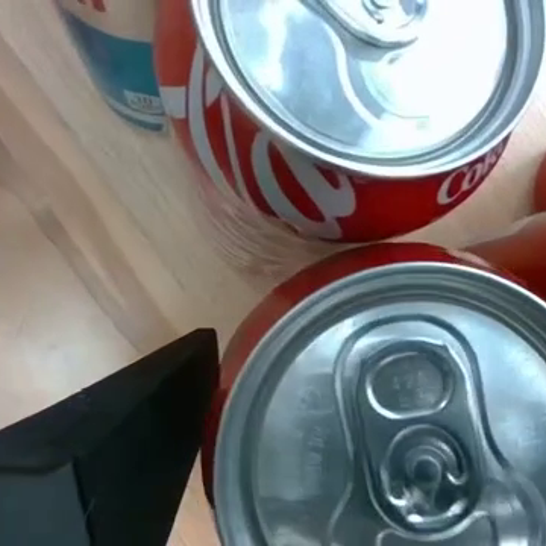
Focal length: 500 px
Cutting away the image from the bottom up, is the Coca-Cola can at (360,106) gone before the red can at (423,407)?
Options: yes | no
no
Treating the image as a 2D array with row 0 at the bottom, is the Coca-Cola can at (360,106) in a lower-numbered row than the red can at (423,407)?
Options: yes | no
no
